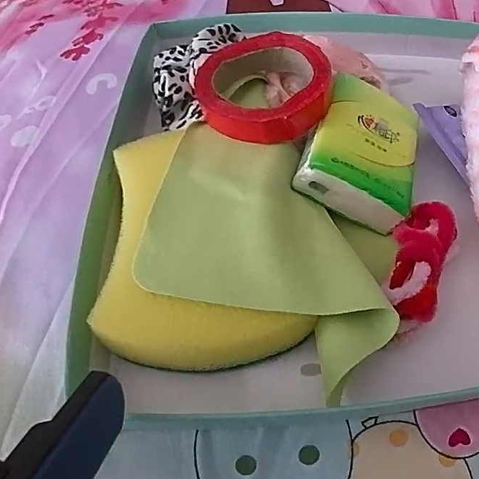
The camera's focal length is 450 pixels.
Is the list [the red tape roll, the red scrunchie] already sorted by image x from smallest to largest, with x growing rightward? Yes.
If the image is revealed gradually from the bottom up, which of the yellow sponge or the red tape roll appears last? The red tape roll.
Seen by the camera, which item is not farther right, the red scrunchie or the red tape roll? The red tape roll.
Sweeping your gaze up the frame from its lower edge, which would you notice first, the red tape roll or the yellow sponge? The yellow sponge.
